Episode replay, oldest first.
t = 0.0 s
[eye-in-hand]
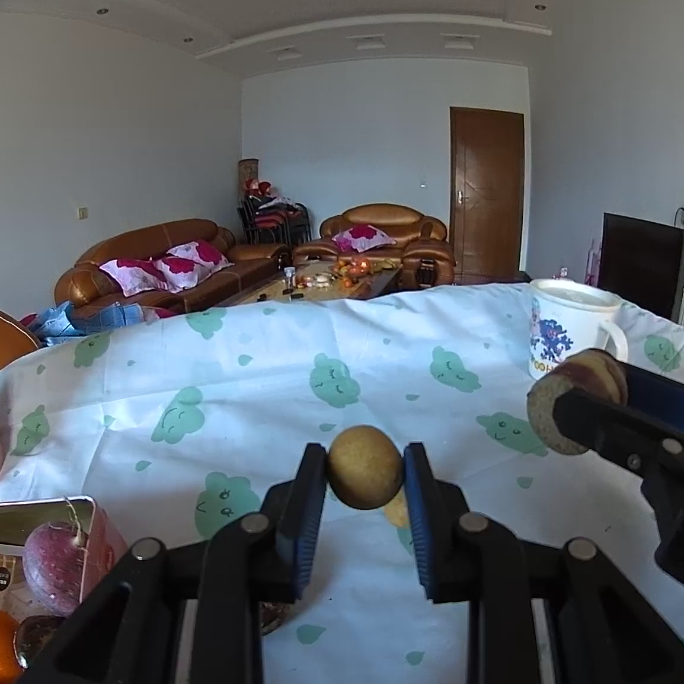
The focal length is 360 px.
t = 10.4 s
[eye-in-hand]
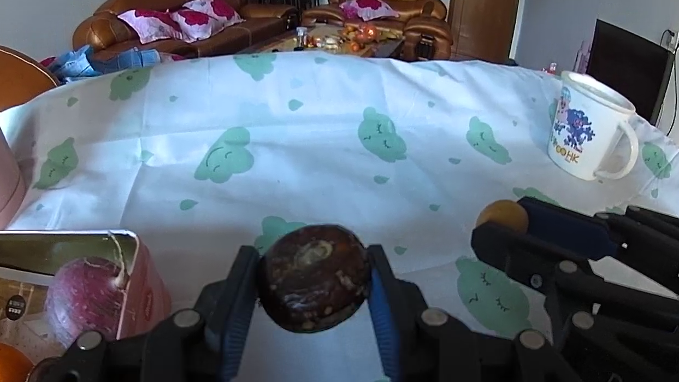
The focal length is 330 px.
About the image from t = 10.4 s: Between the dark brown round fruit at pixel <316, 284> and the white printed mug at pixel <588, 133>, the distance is 13.0 in.
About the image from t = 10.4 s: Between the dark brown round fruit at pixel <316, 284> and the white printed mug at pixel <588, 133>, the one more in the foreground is the dark brown round fruit.
